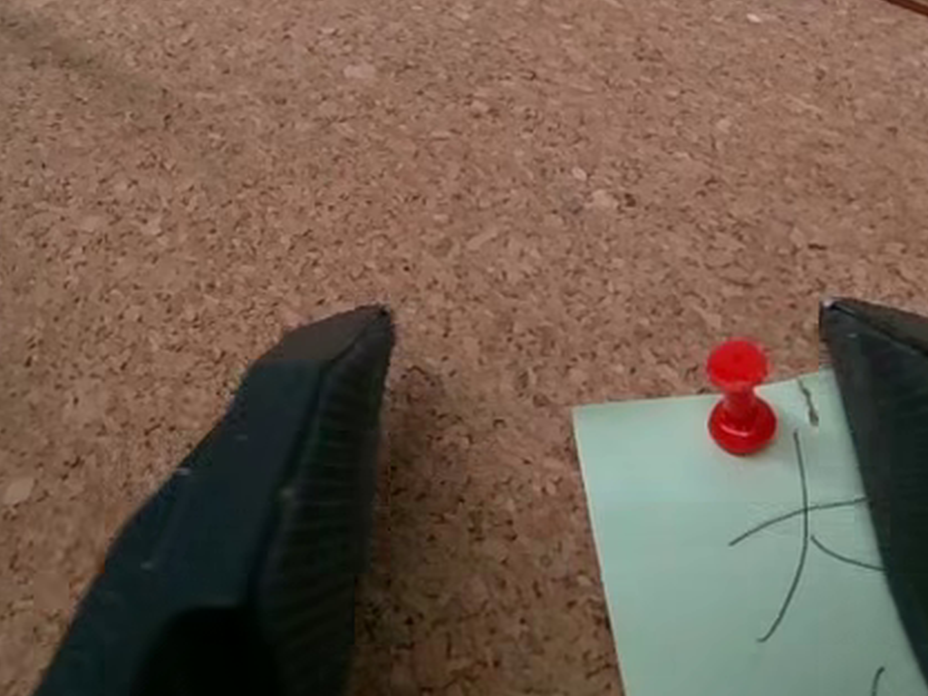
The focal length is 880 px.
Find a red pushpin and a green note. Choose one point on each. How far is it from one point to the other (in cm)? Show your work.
Red pushpin: at (735, 393), depth ≈ 9.8 cm
Green note: at (804, 610), depth ≈ 8.7 cm
Difference in the image plane ≈ 2.1 cm
Depth difference = 9.8 - 8.7 = 1.1 cm
Distance = sqrt(difference in the image plane^2 + depth difference^2) = sqrt(2.1^2 + 1.1^2) = 2.4 cm
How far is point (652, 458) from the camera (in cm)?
10.0
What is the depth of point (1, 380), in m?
0.111
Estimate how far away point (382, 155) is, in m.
0.138
